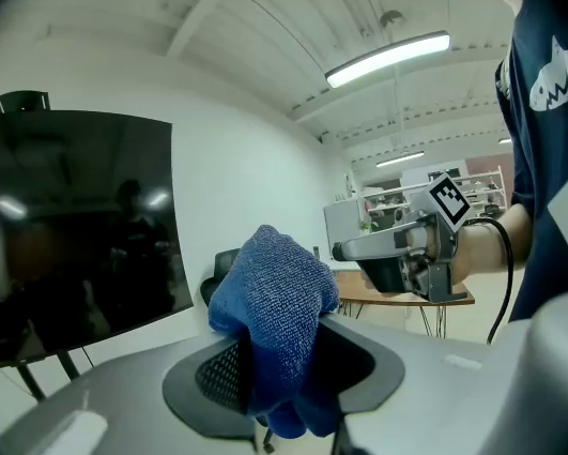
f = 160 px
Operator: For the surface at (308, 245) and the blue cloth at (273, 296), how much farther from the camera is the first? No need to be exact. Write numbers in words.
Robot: one hundred seventy-four centimetres
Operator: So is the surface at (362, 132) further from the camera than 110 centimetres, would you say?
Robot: yes
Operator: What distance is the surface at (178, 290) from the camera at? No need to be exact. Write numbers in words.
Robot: forty-five centimetres
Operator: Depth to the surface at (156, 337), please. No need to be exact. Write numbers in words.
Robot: sixty centimetres
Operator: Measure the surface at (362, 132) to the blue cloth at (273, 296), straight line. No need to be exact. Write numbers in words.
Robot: three hundred fifty-five centimetres
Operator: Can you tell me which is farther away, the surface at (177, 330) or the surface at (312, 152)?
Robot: the surface at (312, 152)
